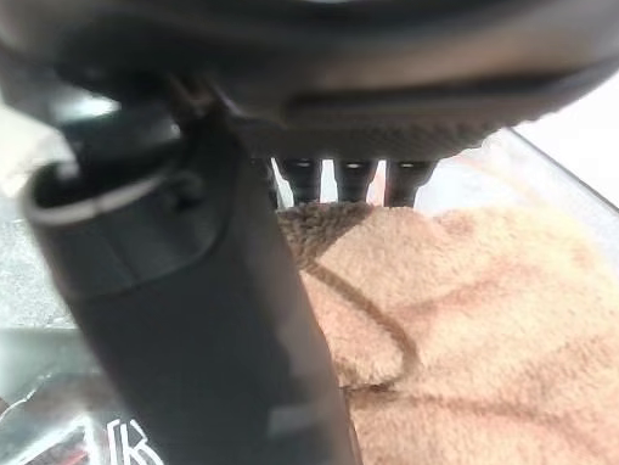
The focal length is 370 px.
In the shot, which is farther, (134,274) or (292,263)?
(292,263)

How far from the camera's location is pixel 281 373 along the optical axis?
0.064m

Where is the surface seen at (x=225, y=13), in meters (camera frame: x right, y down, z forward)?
(-0.010, -0.026, 0.046)

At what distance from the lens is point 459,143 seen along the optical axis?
0.241 feet

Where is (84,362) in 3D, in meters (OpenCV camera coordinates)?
(-0.113, 0.066, 0.187)

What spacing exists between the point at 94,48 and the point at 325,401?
0.233 ft

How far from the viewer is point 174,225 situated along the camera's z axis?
1.90 inches

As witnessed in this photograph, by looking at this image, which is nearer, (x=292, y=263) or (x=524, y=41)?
(x=524, y=41)

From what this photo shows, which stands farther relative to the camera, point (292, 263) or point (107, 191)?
point (292, 263)

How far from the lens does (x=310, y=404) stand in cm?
7.1

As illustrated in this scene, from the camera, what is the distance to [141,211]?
0.046 metres

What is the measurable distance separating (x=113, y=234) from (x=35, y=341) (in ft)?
0.674

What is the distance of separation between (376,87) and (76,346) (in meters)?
0.209

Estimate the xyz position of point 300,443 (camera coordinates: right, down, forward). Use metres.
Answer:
(-0.002, 0.041, 0.070)

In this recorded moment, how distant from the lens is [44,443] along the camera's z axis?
163mm

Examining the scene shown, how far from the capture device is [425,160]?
0.268 feet

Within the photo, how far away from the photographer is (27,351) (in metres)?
0.196

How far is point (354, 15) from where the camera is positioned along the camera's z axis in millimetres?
45

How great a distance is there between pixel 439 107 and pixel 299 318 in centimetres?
4.3

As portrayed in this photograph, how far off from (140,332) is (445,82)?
0.182ft
